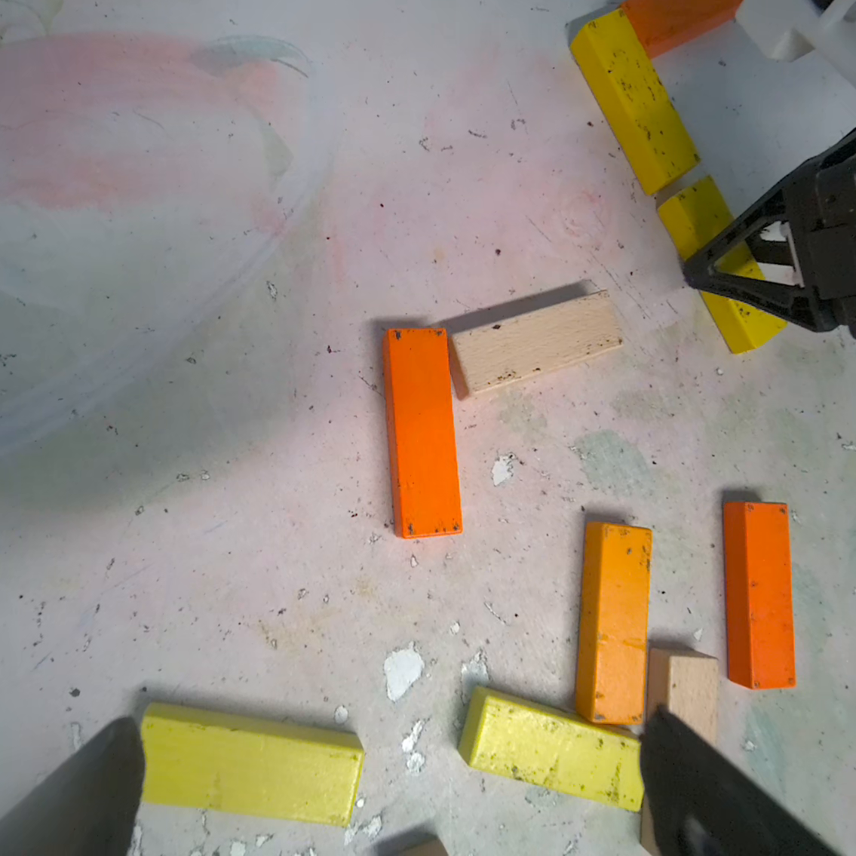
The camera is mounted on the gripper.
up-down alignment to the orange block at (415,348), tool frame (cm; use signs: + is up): +1.4
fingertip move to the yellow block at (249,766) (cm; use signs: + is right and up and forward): -5.7, -11.3, +6.1
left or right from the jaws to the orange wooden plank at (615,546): right
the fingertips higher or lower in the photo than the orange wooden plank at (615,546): lower
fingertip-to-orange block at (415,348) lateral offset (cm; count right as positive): +1.0
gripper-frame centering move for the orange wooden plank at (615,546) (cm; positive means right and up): +10.7, -6.9
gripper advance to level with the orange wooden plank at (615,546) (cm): 13.1
